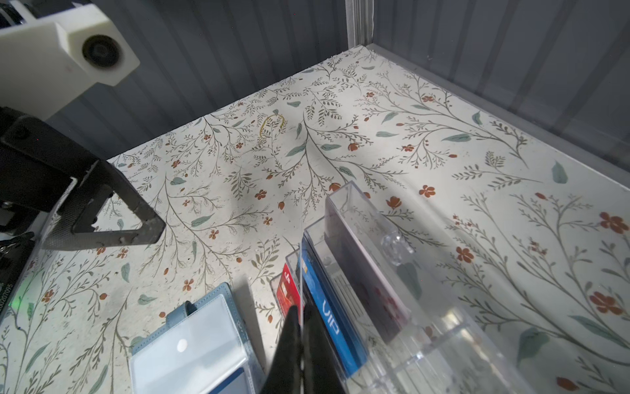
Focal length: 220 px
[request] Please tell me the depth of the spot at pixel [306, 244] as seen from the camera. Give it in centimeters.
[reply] 17.6 cm.
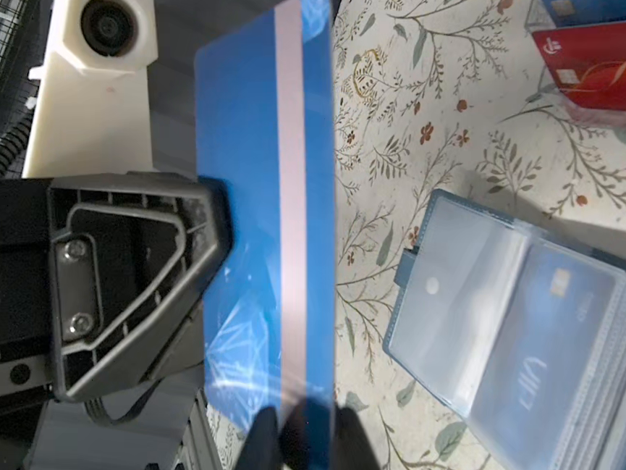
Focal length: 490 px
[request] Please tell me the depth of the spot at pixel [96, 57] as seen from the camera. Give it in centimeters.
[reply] 17.4 cm.
